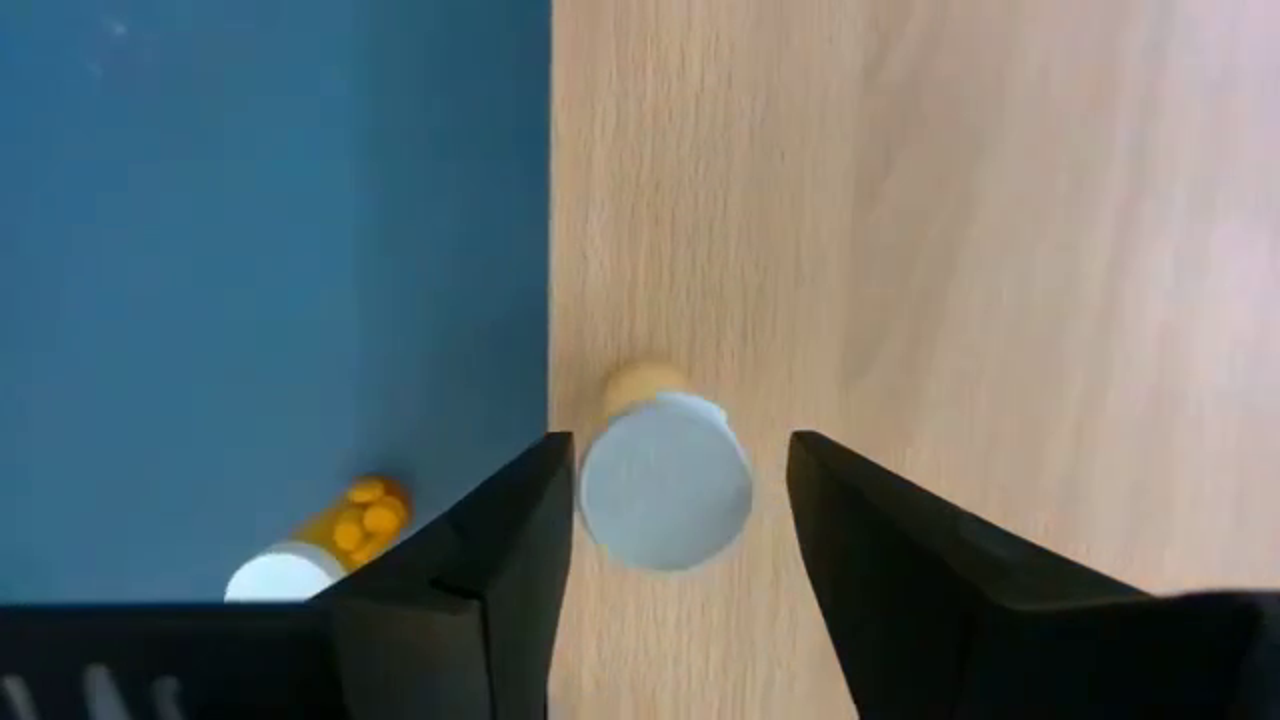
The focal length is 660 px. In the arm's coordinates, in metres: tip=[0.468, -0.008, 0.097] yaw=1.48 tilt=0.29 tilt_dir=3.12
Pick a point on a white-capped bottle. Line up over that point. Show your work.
White-capped bottle: at (665, 481)
Going straight down, the gripper lands at: (698, 468)
Offset right in the picture: about -0.006 m
Offset up in the picture: about -0.001 m
Picture right, in the arm's axes = (cos(yaw), sin(yaw)) = (cos(1.48), sin(1.48)) = (0.091, 0.996)
Picture up, in the arm's axes = (-sin(yaw), cos(yaw)) = (-0.996, 0.091)
Move = offset right * picture right + offset up * picture up = -0.006 * (0.091, 0.996) + (-0.001) * (-0.996, 0.091) = (0.000, -0.006) m
New position = tip + move = (0.468, -0.008) + (0.000, -0.006) = (0.468, -0.014) m
Distance to move = sqrt(0.000^2 + (-0.006)^2) = 0.006 m
Already lined up (within 0.02 m)? 0.006 < 0.02, so yes
